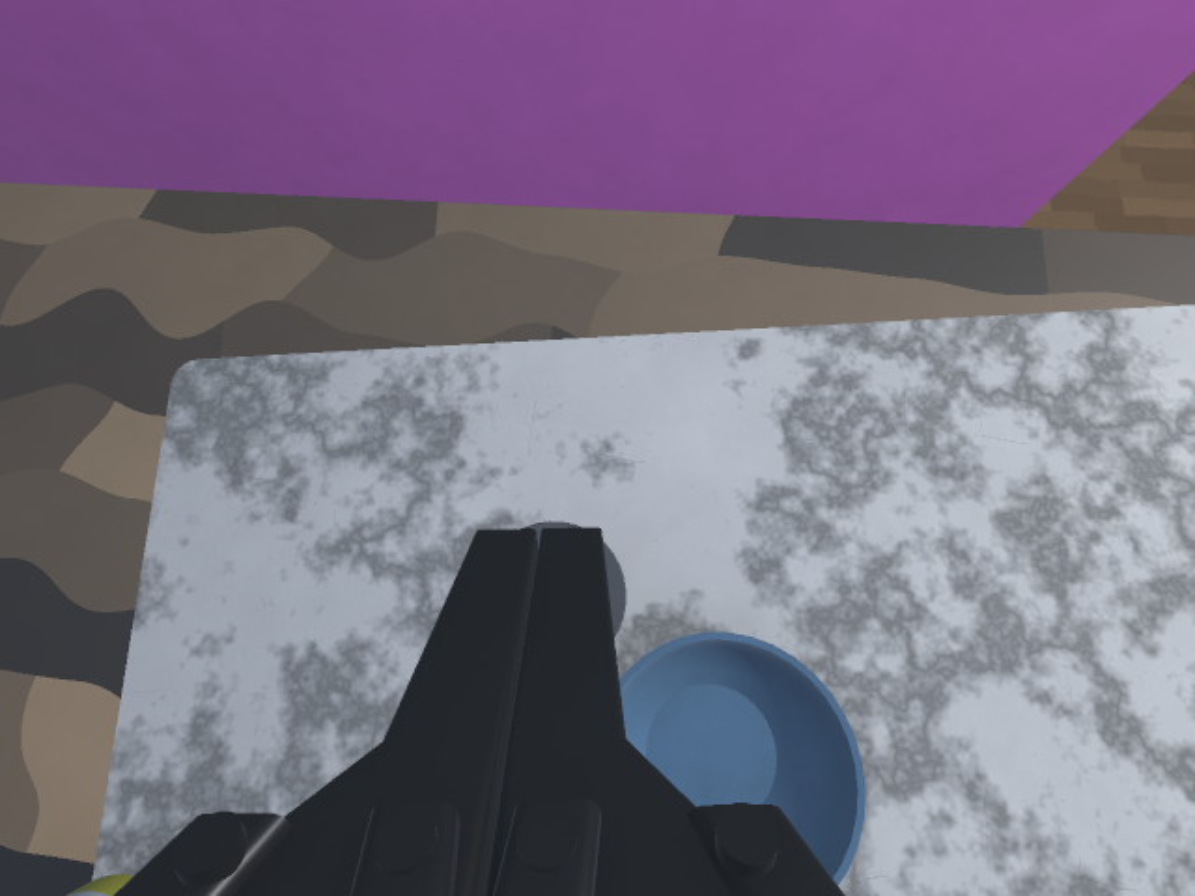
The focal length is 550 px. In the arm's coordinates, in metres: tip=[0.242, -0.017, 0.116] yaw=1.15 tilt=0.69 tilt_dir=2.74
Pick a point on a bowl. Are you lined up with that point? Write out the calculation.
Bowl: at (749, 736)
Going straight down, the gripper lands at: (582, 586)
Error right in the picture ≈ 0.071 m
Error up in the picture ≈ -0.067 m
Picture right, in the arm's axes = (cos(yaw), sin(yaw)) = (cos(1.15), sin(1.15)) = (0.408, 0.913)
Picture up, in the arm's axes = (-sin(yaw), cos(yaw)) = (-0.913, 0.408)
Move = error right × picture right + error up × picture up = 0.071 × (0.408, 0.913) + (-0.067) × (-0.913, 0.408) = (0.090, 0.037) m
Goal = tip + move = (0.242, -0.017) + (0.090, 0.037) = (0.332, 0.020) m
Length of the move = √(0.090² + 0.037²) = 0.097 m
Lined up (within 0.02 m)? 0.097 ≥ 0.02, so no
